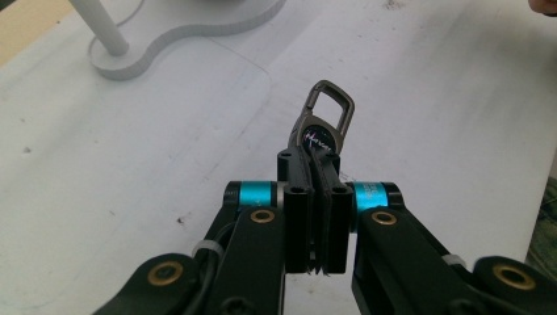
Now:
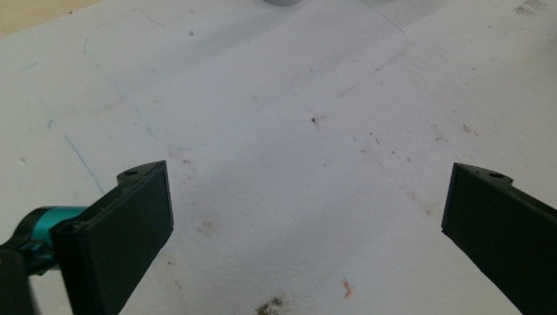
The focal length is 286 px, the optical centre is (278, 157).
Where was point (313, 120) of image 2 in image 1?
[179, 220]
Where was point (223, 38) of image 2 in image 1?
[66, 145]
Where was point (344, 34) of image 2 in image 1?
[202, 96]
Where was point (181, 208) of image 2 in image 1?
out of view
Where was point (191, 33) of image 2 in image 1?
[26, 150]
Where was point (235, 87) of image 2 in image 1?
[88, 206]
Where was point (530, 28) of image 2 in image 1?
[401, 25]
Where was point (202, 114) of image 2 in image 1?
[56, 254]
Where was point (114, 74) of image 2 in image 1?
out of view
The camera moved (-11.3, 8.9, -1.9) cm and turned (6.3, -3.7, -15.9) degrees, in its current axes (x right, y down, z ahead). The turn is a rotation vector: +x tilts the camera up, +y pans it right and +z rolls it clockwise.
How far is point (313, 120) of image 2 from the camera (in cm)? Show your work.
Match in image 1: (179, 220)
Lens distortion: small
Without the rotation = (179, 220) rotated by (-6.3, 3.7, 15.9) degrees = (179, 224)
Disparity in x = 179 - 313 = -134 px
Pixels from centre = 179 - 278 = -99 px
Depth = (focal length * move right - pixels from centre * move ahead) / disparity = (286 * (-11.3) - (-99) * (-1.9)) / (-134) = (-3231.8 - 188.1) / (-134) = -3419.9 / (-134) = 25.5 cm
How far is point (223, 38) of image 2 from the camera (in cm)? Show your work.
Match in image 1: (66, 145)
Lens distortion: small
Without the rotation = (66, 145) rotated by (-6.3, 3.7, 15.9) degrees = (101, 124)
Disparity in x = 101 - 223 = -122 px
Pixels from centre = 101 - 278 = -177 px
Depth = (focal length * move right - pixels from centre * move ahead) / disparity = (286 * (-11.3) - (-177) * (-1.9)) / (-122) = (-3231.8 - 336.3) / (-122) = -3568.1 / (-122) = 29.2 cm
